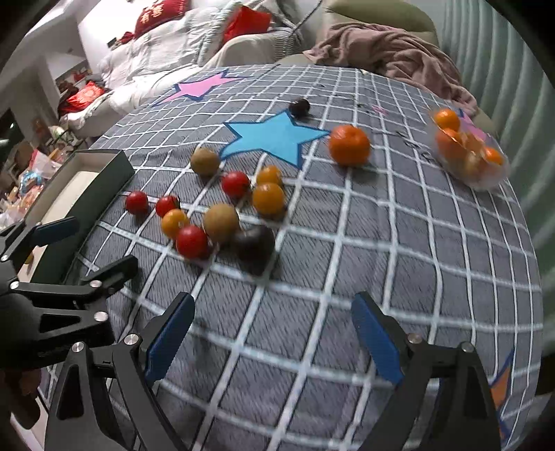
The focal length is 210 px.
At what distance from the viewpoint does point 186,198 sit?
6.79 inches

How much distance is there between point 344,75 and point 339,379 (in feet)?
1.697

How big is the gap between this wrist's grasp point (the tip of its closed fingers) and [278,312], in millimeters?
14

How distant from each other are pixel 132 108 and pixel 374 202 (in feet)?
5.217

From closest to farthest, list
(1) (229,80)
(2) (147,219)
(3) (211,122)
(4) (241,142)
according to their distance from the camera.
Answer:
(2) (147,219)
(4) (241,142)
(3) (211,122)
(1) (229,80)

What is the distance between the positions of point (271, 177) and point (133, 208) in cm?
12.3

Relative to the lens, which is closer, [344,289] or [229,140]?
[344,289]

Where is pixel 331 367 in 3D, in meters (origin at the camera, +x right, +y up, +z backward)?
(0.032, -0.070, -0.096)

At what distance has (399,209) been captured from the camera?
146 mm

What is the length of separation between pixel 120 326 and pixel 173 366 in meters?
0.053

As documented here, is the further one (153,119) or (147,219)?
(153,119)

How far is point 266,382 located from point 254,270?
2.70 inches

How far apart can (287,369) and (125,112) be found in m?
1.718

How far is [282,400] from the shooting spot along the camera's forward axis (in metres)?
0.089

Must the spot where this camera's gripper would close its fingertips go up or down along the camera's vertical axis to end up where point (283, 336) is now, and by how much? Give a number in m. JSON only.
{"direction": "down", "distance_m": 0.018}

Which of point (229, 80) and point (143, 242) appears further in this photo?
point (229, 80)

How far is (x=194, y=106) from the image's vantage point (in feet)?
0.968

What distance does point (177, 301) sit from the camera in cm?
9.6

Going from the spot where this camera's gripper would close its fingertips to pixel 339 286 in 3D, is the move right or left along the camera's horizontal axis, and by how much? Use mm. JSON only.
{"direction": "right", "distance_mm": 39}

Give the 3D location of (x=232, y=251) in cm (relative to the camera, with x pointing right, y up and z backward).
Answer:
(-2.7, -1.0, -14.1)

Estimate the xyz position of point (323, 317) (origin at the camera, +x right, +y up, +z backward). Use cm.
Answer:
(2.9, -4.5, -11.2)

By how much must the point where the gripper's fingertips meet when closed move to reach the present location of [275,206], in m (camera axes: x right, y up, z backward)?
(0.001, 0.057, -0.016)

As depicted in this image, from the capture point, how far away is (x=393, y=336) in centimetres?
6.9

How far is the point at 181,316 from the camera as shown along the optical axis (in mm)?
92

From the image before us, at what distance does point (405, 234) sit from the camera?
13.4 cm

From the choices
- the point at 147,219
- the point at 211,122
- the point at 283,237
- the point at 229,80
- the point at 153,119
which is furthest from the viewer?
the point at 229,80

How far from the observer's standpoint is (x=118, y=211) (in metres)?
0.175
